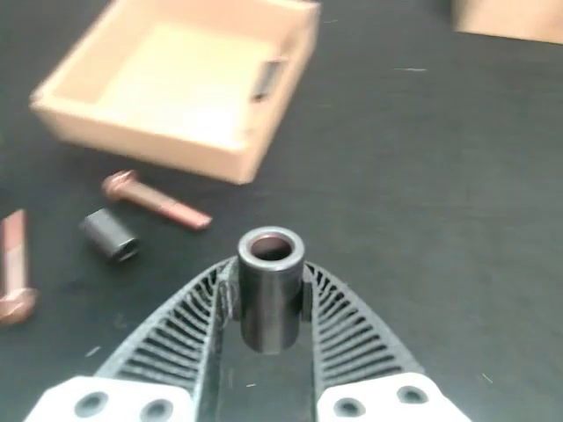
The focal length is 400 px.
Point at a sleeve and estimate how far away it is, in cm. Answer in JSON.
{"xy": [270, 291], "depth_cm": 11.1}
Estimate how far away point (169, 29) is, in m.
0.370
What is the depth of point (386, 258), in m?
0.263
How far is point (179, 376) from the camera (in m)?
0.083
